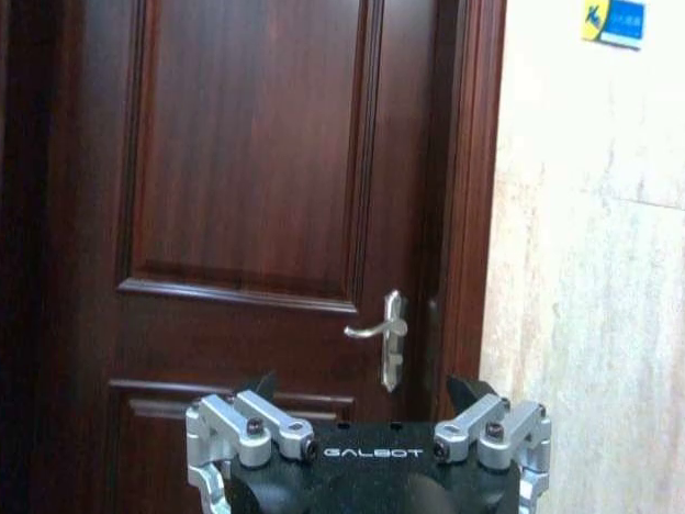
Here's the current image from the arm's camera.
the point at 131,49 depth estimate - 24 inches
camera-to-point at 261,365 distance - 25 inches
viewer distance to the point at 515,218 - 24 inches
the point at 490,269 z distance from camera - 24 inches
true distance the point at 537,278 to the point at 131,49 - 30 inches
the point at 537,278 camera range - 24 inches
the point at 602,303 depth value - 25 inches
